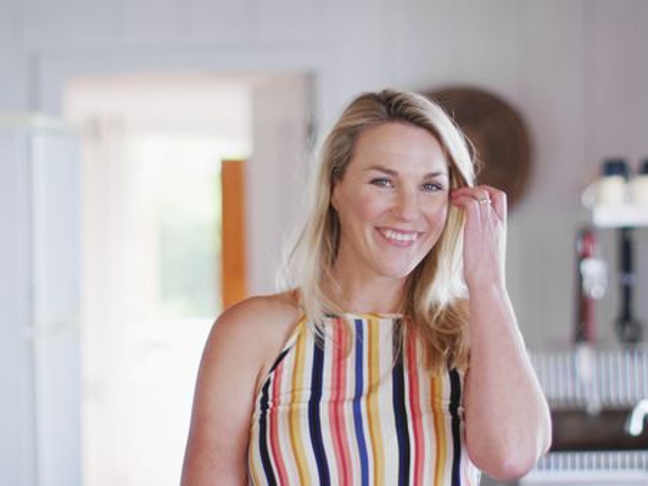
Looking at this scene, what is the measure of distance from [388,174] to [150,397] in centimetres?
684

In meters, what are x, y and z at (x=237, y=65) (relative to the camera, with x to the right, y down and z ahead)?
(-0.29, -0.60, 4.23)

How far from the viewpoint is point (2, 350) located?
4036 millimetres

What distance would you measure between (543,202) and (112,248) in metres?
3.18

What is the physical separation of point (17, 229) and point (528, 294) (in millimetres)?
1688

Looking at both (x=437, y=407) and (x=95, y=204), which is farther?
(x=95, y=204)

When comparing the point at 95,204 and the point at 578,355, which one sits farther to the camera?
the point at 95,204

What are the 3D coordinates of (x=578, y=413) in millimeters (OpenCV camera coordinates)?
(758, 508, 3692)

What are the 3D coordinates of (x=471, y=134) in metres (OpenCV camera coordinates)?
(0.49, -0.36, 4.09)

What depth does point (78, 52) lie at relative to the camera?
14.1 ft

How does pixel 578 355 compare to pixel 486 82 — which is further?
pixel 486 82

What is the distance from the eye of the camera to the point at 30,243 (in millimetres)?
4027

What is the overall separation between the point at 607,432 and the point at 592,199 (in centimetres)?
69

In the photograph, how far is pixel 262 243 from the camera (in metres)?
4.66

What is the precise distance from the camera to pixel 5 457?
4.05 m

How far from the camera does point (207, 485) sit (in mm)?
1418

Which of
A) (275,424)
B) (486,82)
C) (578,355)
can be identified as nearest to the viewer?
(275,424)

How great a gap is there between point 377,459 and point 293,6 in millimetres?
2992

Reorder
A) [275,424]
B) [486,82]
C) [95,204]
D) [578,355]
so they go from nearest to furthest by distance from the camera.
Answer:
1. [275,424]
2. [578,355]
3. [486,82]
4. [95,204]

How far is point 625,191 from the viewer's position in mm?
3563

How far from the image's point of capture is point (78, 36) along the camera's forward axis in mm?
4296

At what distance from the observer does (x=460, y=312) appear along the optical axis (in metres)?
1.54

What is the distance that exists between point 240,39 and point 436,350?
2884 millimetres
